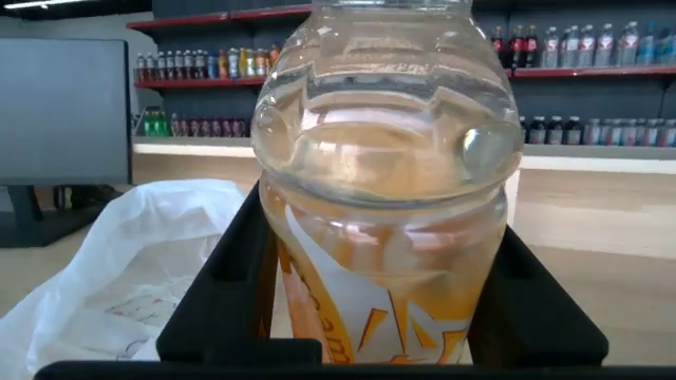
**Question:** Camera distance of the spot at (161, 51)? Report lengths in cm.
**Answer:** The camera is 232.3 cm from the spot at (161, 51).

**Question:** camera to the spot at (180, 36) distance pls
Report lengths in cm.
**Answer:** 227.0 cm.

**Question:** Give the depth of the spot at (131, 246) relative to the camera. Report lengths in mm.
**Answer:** Close to 528 mm.

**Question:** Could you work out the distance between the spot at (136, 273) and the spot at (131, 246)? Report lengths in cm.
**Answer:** roughly 4.4 cm

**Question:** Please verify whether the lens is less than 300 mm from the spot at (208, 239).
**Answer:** No

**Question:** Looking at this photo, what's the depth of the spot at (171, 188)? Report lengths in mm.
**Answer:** Around 551 mm.

